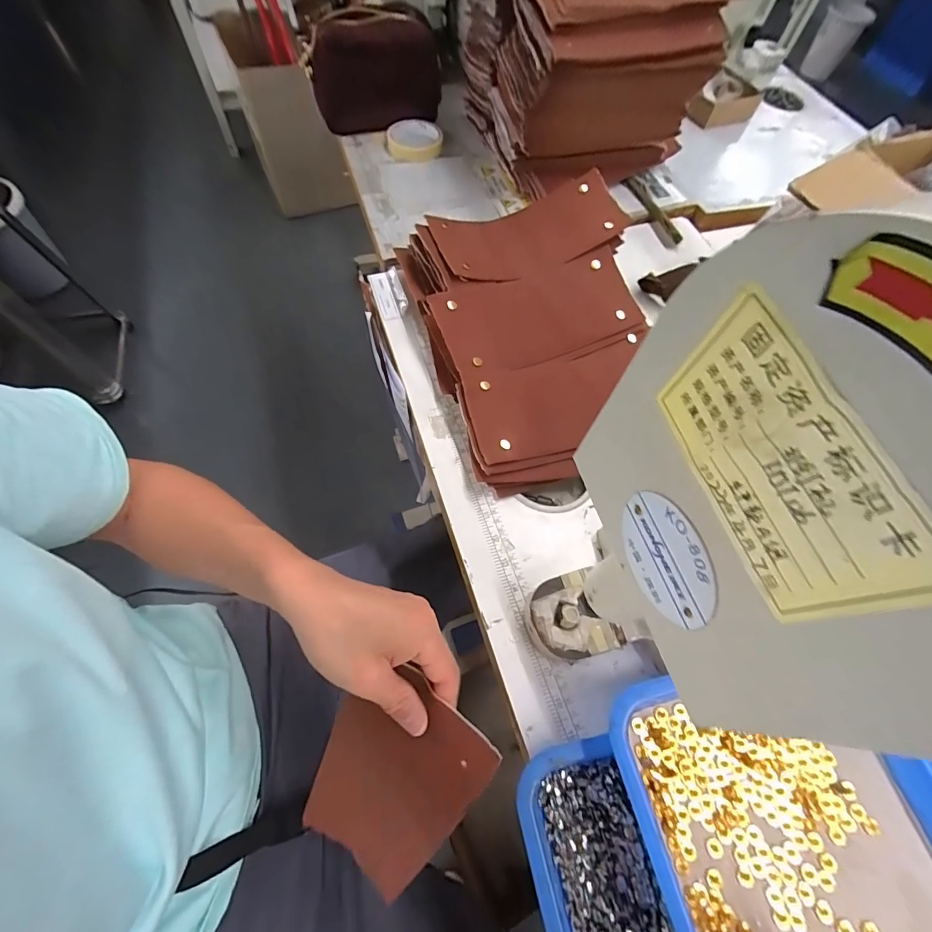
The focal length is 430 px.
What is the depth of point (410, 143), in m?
0.704
